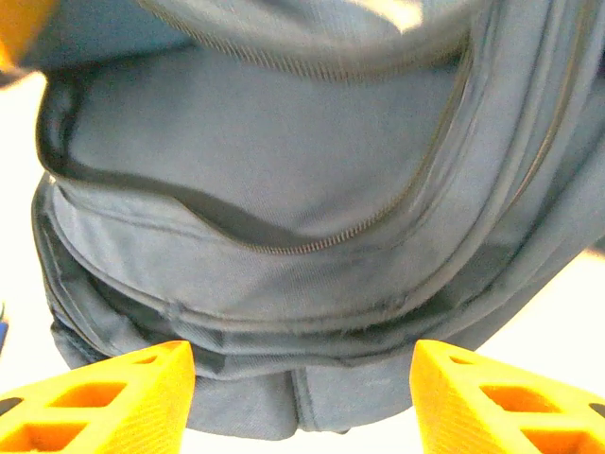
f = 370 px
Camera distance of the spot at pixel (352, 288)?
16.0 centimeters

I'd like the distance from the camera to the spot at pixel (340, 331).
16.3 centimeters

Does the spot at pixel (528, 434) fall at a range of less than 2 centimeters from the camera? Yes or no?
no

what depth is the spot at pixel (443, 111) at
15.6 centimeters

